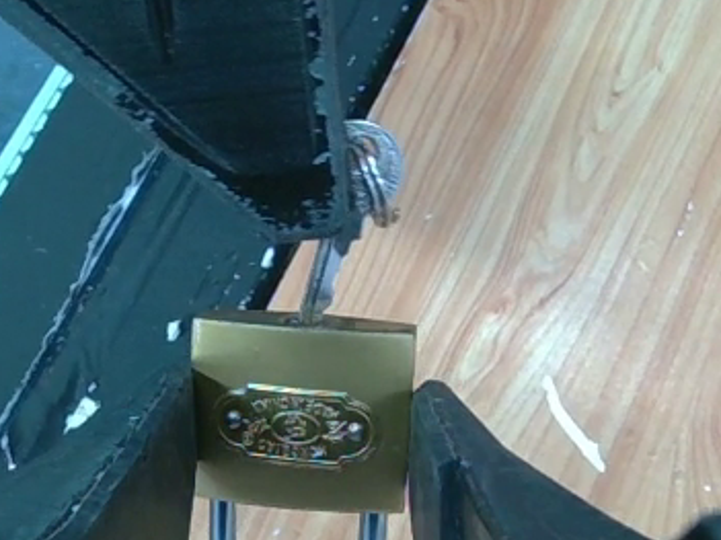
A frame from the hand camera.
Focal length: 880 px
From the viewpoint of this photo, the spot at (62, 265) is 13.1 inches away.
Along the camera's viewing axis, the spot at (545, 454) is 10.8 inches out.
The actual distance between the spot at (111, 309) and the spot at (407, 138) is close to 4.9 inches.
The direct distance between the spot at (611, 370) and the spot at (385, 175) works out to 6.5 inches.
